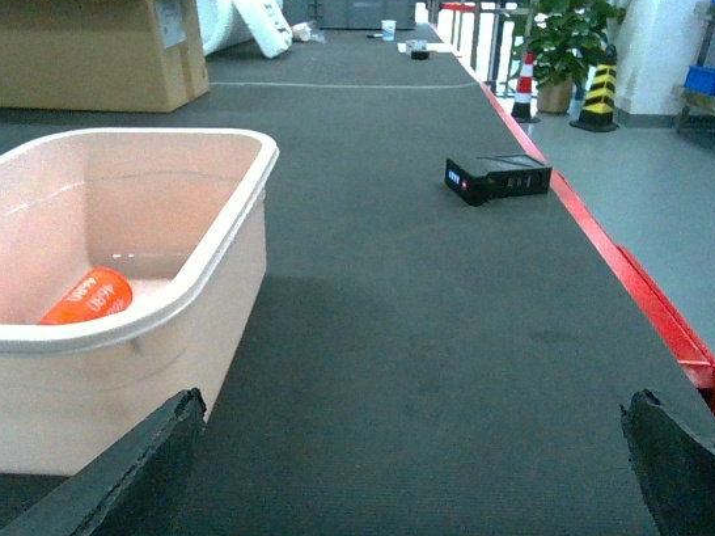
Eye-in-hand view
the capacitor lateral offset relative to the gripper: 26.2 centimetres to the left
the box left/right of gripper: Left
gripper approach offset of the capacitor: 32.0 centimetres
